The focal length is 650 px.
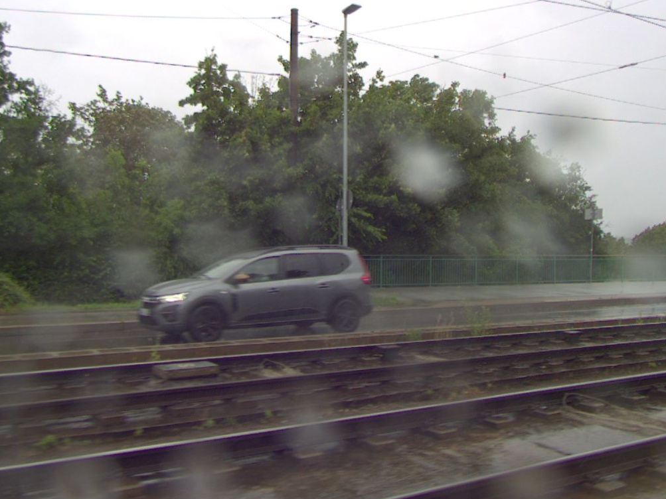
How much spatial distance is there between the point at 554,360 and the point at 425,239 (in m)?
22.3

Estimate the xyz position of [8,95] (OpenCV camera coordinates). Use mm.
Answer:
(-11488, -5263, 22261)

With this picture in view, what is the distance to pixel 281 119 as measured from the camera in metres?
25.1

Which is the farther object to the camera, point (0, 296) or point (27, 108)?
point (27, 108)

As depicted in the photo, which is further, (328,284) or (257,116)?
(257,116)

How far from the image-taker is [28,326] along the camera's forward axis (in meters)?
12.0

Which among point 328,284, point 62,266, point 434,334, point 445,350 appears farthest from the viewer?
point 62,266

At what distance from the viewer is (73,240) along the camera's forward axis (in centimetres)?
2299

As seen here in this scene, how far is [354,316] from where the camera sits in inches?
502

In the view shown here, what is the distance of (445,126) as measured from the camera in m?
27.9

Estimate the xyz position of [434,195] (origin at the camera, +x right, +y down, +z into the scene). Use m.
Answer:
(3.86, -2.01, 25.57)

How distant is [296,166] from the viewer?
24579 mm

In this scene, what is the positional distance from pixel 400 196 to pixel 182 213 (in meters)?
8.60

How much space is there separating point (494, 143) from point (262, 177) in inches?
393

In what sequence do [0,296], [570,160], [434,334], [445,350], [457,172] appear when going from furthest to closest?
[570,160] → [457,172] → [0,296] → [434,334] → [445,350]

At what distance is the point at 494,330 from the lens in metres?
11.0

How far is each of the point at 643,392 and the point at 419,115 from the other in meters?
21.2

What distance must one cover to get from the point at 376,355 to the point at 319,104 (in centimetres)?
1972

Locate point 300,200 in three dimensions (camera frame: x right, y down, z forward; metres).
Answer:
(-1.44, -2.03, 28.31)

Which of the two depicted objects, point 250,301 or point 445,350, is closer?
point 445,350

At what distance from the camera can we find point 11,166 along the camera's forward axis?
22.9 metres

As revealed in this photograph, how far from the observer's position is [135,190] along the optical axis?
29.5 metres

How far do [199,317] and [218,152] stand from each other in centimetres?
1478
